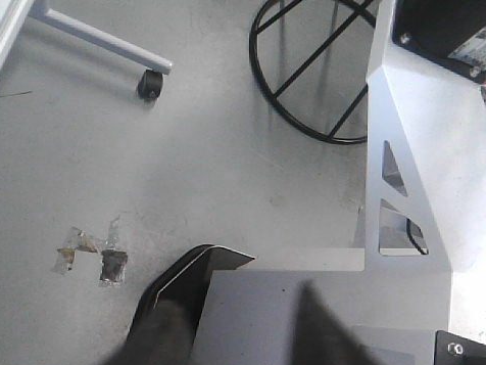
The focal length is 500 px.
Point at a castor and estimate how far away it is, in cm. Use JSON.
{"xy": [151, 84], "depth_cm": 111.9}
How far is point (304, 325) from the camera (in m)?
0.103
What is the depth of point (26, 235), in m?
0.987
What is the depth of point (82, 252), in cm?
102.1
